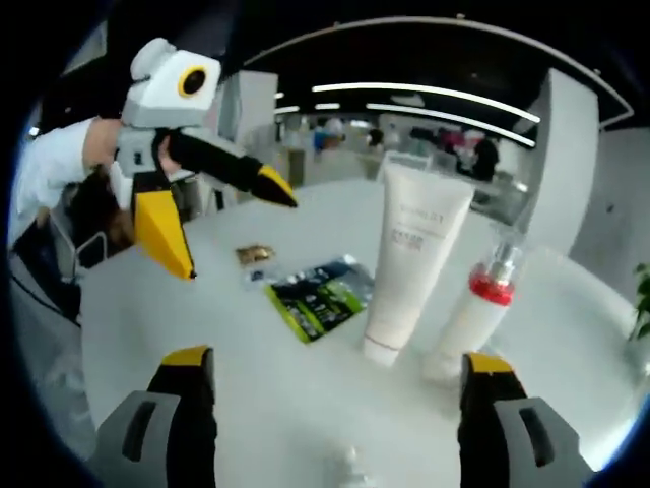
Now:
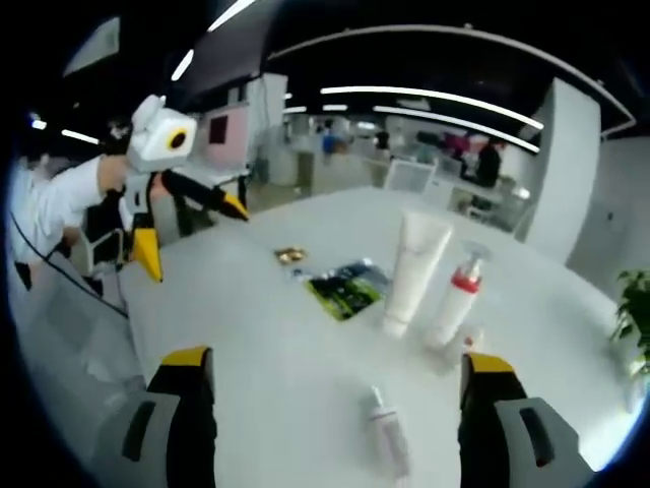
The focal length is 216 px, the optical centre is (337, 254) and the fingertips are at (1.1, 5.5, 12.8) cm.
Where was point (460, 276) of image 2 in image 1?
[483, 276]
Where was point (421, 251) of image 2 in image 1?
[422, 235]
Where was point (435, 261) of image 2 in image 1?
[443, 250]
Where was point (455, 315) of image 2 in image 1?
[473, 337]
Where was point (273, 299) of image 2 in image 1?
[224, 310]
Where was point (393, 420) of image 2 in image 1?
out of view
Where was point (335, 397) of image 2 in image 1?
[295, 453]
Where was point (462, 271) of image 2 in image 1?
[486, 270]
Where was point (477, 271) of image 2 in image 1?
[510, 270]
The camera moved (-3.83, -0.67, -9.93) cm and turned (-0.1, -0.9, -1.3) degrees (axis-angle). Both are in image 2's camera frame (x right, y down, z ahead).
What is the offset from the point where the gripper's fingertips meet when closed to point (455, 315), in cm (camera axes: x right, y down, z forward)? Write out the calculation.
Same point in image 1: (473, 337)
Lens distortion: too large to triangulate
Depth ≈ 23.8 cm
Right of the camera ≈ 15.0 cm
Down from the camera ≈ 7.8 cm
From the fingertips = (right, down, depth) - fingertips = (15.0, 7.8, 23.8) - (1.1, 5.5, 12.8) = (13.9, 2.3, 11.0) cm
Would the fingertips close on that exact spot? no
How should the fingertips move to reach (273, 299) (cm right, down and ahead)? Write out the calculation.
Same point in image 1: (224, 310)
Lens distortion: too large to triangulate
Depth ≈ 35.0 cm
Right of the camera ≈ -10.9 cm
Down from the camera ≈ 7.6 cm
From the fingertips = (right, down, depth) - fingertips = (-10.9, 7.6, 35.0) - (1.1, 5.5, 12.8) = (-12.0, 2.1, 22.2) cm
Would the fingertips close on that exact spot? no
